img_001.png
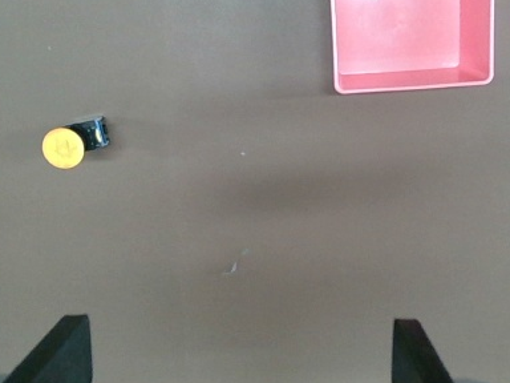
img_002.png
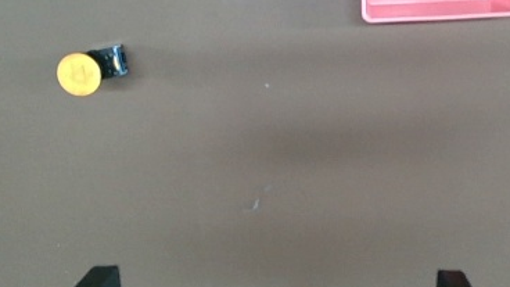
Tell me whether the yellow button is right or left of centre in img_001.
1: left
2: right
1
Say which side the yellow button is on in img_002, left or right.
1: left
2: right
1
